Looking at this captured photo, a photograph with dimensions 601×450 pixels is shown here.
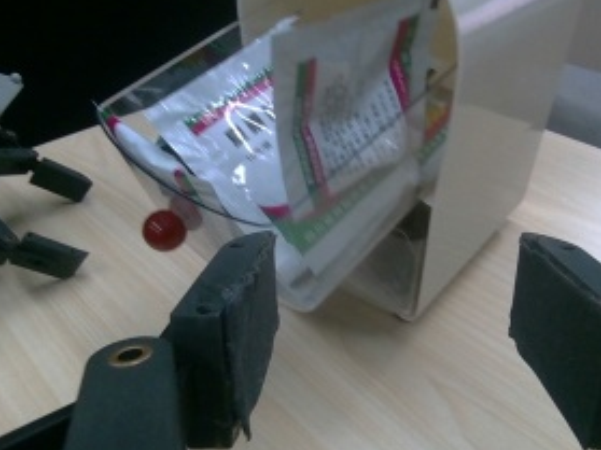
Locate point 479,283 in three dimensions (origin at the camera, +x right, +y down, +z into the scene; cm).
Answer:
(12.4, 4.0, 31.2)

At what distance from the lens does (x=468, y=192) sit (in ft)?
0.790

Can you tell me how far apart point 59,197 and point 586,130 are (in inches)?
72.01

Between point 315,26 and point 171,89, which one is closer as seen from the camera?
point 315,26

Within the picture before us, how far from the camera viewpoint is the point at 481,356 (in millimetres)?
268

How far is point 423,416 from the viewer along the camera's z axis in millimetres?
242

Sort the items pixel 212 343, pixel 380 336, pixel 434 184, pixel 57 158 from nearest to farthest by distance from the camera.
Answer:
pixel 212 343
pixel 434 184
pixel 380 336
pixel 57 158

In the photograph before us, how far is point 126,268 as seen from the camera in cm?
34.7

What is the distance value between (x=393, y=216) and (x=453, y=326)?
4.69 inches

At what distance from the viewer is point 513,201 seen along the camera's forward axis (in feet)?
1.072

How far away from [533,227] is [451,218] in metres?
0.156

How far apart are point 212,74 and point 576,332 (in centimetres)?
15.3

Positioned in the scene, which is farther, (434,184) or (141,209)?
(141,209)

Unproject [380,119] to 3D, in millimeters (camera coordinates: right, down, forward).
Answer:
(31, -41, 179)

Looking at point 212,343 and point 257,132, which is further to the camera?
point 257,132

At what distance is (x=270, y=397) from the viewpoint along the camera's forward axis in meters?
0.259

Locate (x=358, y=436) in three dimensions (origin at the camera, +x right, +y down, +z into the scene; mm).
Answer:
(30, 109, 238)

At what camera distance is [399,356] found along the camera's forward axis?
272 millimetres

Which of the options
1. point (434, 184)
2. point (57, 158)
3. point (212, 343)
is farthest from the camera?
point (57, 158)

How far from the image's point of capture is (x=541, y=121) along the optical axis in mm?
291

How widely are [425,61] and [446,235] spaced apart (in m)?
0.096

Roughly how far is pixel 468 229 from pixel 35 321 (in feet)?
0.908

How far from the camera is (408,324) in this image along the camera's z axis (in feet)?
0.949
